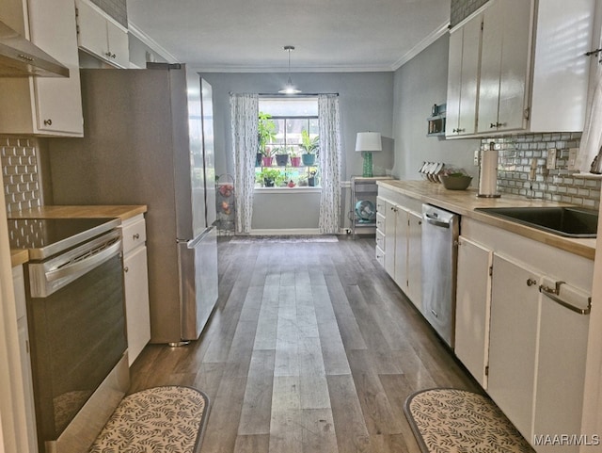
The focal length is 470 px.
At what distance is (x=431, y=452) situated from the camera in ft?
6.45

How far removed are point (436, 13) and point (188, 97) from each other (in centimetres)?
266

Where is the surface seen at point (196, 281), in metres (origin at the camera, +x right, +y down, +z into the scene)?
(-0.68, 0.36, 3.10)

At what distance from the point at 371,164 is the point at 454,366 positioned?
15.0ft

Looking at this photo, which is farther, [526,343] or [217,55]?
[217,55]

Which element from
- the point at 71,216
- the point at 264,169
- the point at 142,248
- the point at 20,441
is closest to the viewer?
the point at 20,441

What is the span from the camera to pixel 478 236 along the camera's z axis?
7.97 ft

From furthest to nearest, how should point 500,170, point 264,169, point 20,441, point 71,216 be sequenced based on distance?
1. point 264,169
2. point 500,170
3. point 71,216
4. point 20,441

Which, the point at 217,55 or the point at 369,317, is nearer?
the point at 369,317

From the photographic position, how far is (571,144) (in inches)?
102

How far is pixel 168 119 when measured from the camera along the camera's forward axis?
2.87 meters

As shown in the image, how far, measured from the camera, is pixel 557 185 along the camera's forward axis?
8.95ft

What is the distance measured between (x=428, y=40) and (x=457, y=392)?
409 centimetres

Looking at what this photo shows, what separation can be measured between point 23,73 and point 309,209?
533 cm

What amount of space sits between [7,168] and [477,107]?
289cm

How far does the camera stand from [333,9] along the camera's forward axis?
4.20 metres

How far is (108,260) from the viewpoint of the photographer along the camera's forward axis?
7.16 feet

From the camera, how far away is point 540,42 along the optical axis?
2.45m

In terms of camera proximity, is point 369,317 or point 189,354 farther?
point 369,317

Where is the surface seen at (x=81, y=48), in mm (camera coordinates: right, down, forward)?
(-1312, -1062, 2834)

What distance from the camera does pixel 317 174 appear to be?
289 inches

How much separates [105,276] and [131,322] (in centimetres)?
57

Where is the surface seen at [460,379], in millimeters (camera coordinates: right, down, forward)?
(880, 841, 2617)
